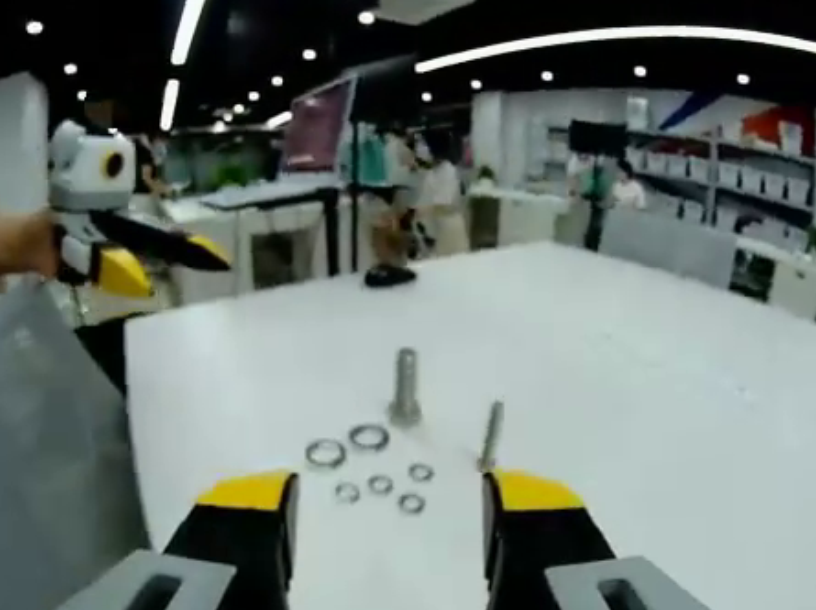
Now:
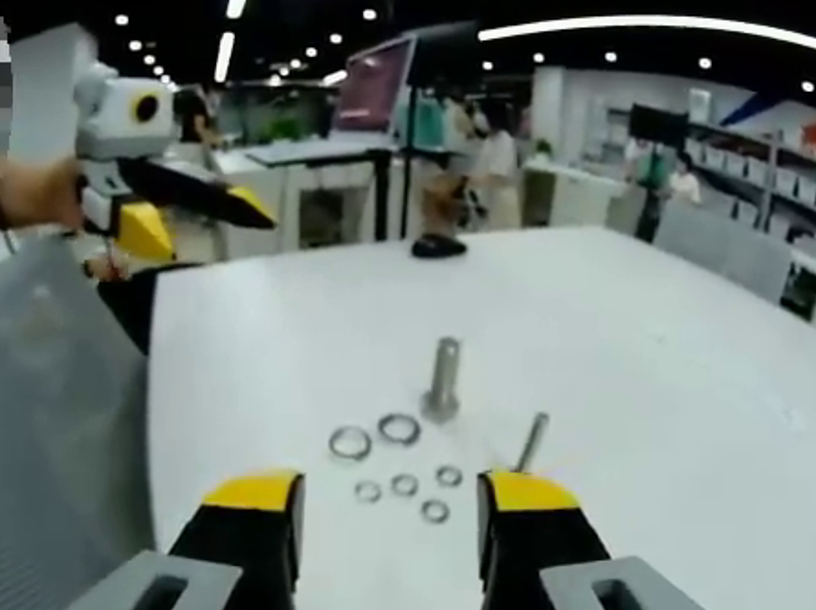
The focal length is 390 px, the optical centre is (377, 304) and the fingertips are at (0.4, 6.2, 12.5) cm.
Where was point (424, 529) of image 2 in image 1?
[402, 520]
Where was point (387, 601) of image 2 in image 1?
[377, 589]
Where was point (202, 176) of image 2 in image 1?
[162, 226]
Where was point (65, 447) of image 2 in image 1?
[48, 494]
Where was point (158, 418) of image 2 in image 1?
[142, 447]
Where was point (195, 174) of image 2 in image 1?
[155, 225]
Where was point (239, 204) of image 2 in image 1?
[198, 250]
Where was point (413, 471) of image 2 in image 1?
[386, 472]
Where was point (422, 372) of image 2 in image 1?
[385, 385]
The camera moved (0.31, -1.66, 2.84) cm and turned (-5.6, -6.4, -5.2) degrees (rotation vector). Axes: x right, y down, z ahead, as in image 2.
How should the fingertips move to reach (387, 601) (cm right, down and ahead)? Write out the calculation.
Same point in image 1: (377, 589)
Lens distortion: too large to triangulate
Estimated depth ≈ 16.4 cm
Right of the camera ≈ 0.6 cm
Down from the camera ≈ 15.9 cm
Offset = (right, down, depth) - fingertips = (0.6, 15.9, 16.4) - (0.4, 6.2, 12.5) = (0.2, 9.7, 3.9) cm
Would closing now pinch that exact spot? no
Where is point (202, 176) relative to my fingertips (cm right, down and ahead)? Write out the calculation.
Same point in image 1: (162, 226)
Lens distortion: too large to triangulate
Estimated depth ≈ 27.9 cm
Right of the camera ≈ -14.0 cm
Down from the camera ≈ -10.3 cm
Offset = (right, down, depth) - fingertips = (-14.0, -10.3, 27.9) - (0.4, 6.2, 12.5) = (-14.4, -16.5, 15.4) cm
Would closing now pinch that exact spot? no
